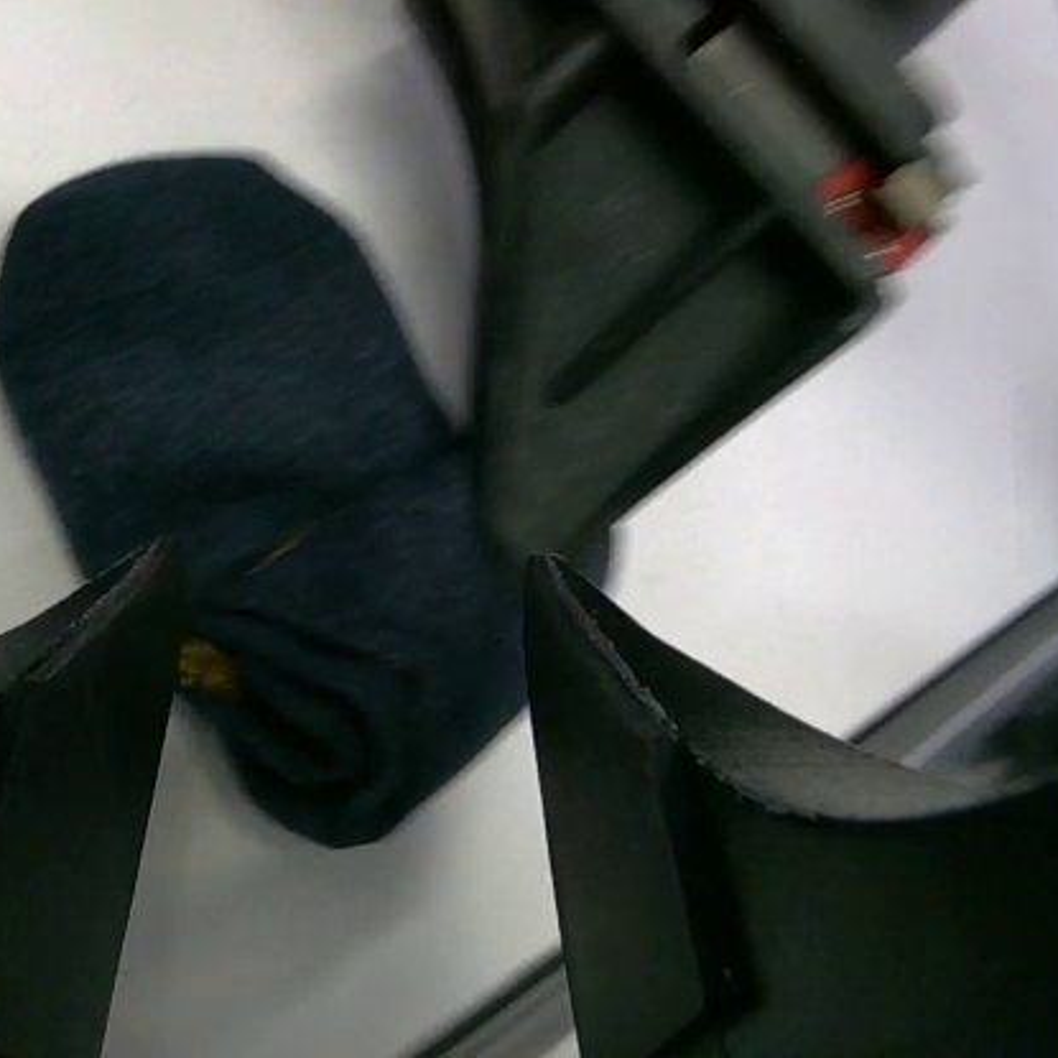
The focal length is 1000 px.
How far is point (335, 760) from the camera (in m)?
0.148
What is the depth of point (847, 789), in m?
0.066
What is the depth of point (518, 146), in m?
0.158
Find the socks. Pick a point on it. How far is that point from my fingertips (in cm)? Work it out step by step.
Where the fingertips would meet: at (351, 571), depth ~ 14.9 cm
Socks: at (268, 523), depth ~ 16.5 cm
Forward = object depth - fingertip depth = 16.5 - 14.9 = 1.6 cm
Right of the fingertips ~ -1.4 cm
Down from the fingertips ~ -0.6 cm
Distance = sqrt(forward**2 + right**2 + down**2) = sqrt(1.6**2 + (-1.4)**2 + (-0.6)**2) = 2.2 cm
